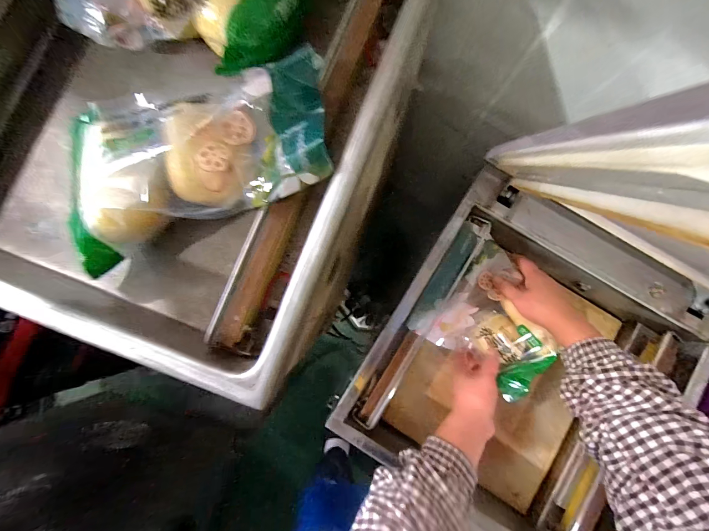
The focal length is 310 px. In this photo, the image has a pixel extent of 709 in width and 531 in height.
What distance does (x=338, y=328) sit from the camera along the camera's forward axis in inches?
42.40

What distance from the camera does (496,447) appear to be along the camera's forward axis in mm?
531

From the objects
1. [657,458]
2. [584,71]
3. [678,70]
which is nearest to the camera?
[657,458]

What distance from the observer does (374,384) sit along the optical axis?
0.475 m

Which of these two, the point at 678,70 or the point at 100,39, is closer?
the point at 100,39

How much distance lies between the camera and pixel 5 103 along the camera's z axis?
0.295m

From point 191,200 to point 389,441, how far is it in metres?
0.486

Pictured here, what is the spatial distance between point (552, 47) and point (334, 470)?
1.060 m

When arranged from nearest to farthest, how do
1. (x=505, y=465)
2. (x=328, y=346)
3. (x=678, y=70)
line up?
(x=678, y=70) → (x=505, y=465) → (x=328, y=346)

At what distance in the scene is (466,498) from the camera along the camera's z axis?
325 millimetres

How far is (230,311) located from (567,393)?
375mm

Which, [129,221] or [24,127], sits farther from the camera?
[24,127]

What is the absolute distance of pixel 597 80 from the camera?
0.432 m

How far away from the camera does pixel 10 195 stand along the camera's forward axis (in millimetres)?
307

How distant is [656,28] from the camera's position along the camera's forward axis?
0.355 metres

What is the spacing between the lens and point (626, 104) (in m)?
0.433

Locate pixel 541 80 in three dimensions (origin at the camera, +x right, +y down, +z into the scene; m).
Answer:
(0.297, -0.295, 0.491)

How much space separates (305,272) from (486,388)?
31.4 centimetres

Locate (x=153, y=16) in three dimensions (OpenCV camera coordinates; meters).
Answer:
(-0.201, -0.248, 0.308)

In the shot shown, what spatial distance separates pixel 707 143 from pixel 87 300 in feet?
2.423

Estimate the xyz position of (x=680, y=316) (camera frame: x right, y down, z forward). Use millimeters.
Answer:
(495, 78, 469)

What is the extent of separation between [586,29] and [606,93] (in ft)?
0.321

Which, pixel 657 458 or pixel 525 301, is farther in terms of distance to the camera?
pixel 525 301
